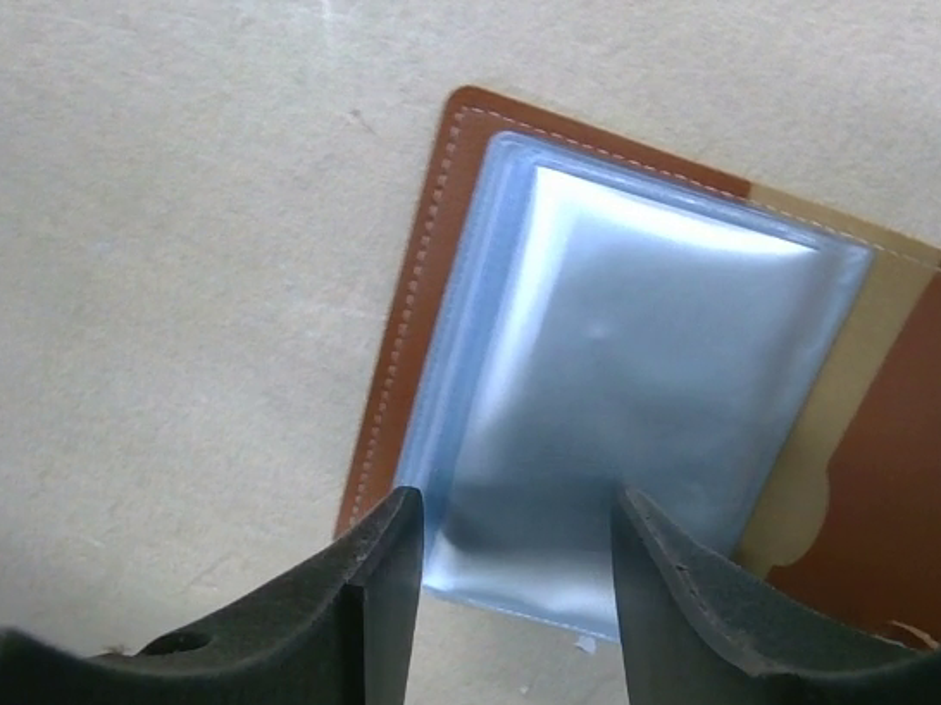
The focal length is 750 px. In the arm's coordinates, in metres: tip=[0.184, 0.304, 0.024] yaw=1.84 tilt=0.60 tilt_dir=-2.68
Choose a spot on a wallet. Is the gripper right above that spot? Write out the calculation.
Wallet: pixel (933, 440)
Spot straight below the gripper: (523, 482)
Error right in the image ≈ 0.082 m
Error up in the image ≈ 0.012 m
Image right, in the arm's axes = (cos(yaw), sin(yaw)) = (cos(1.84), sin(1.84)) = (-0.266, 0.964)
Image up, in the arm's axes = (-sin(yaw), cos(yaw)) = (-0.964, -0.266)
Move = error right × image right + error up × image up = 0.082 × (-0.266, 0.964) + 0.012 × (-0.964, -0.266) = (-0.033, 0.076) m
Goal = tip + move = (0.184, 0.304) + (-0.033, 0.076) = (0.151, 0.380) m
Distance to move = √((-0.033)² + 0.076²) = 0.083 m
Lined up (within 0.02 m)? 0.083 ≥ 0.02, so no
